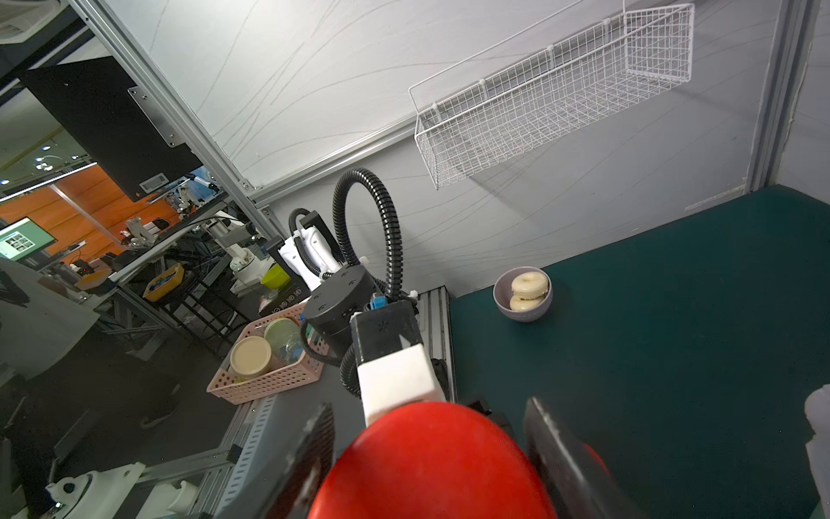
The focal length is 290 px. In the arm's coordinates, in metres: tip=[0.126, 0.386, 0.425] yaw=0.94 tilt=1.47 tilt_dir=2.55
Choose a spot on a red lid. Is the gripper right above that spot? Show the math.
Red lid: at (433, 462)
Spot straight below the gripper: (427, 419)
Gap right in the image: about 0.000 m
Gap up in the image: about -0.011 m
Image right, in the arm's axes = (cos(yaw), sin(yaw)) = (cos(0.94), sin(0.94)) = (0.590, 0.808)
Image up, in the arm's axes = (-sin(yaw), cos(yaw)) = (-0.808, 0.590)
Move = gap right * image right + gap up * image up = 0.000 * (0.590, 0.808) + (-0.011) * (-0.808, 0.590) = (0.009, -0.006) m
New position = tip + move = (0.126, 0.386) + (0.009, -0.006) = (0.135, 0.380) m
Distance to move = sqrt(0.009^2 + (-0.006)^2) = 0.011 m
Lined up (within 0.02 m)? 0.011 < 0.02, so yes
